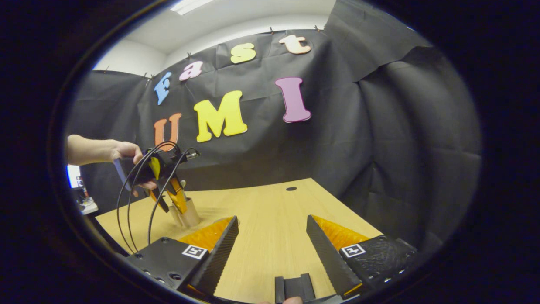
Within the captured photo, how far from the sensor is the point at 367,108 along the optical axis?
2.106 feet

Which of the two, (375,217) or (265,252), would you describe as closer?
(265,252)

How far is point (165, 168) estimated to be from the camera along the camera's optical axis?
292mm

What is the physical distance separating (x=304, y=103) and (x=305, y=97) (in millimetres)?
42

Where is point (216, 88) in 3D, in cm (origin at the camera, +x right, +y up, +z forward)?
(-37.9, 51.5, 84.7)

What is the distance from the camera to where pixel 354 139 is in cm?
69.1

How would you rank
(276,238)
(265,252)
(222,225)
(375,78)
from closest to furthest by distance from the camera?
(222,225), (265,252), (276,238), (375,78)

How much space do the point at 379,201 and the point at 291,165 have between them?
0.62 metres

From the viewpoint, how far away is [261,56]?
819 mm

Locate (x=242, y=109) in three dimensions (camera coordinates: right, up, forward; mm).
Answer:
(-168, 289, 802)

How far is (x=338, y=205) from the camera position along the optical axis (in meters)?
0.37

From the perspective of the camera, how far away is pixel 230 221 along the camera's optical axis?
13.1 cm

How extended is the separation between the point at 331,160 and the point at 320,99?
400 mm

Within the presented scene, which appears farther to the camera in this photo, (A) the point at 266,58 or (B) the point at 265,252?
(A) the point at 266,58

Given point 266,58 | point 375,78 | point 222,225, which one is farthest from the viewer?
point 266,58

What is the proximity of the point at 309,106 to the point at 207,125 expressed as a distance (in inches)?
25.32

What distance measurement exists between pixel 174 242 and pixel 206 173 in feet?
2.71

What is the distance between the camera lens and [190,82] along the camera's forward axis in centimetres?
88.1

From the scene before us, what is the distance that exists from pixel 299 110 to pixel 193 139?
701 millimetres

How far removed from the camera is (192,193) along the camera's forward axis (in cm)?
77.1

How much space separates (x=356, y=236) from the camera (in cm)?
7.9

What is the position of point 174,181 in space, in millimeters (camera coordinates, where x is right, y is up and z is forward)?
(-261, -90, 310)

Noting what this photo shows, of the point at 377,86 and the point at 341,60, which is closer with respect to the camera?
the point at 377,86
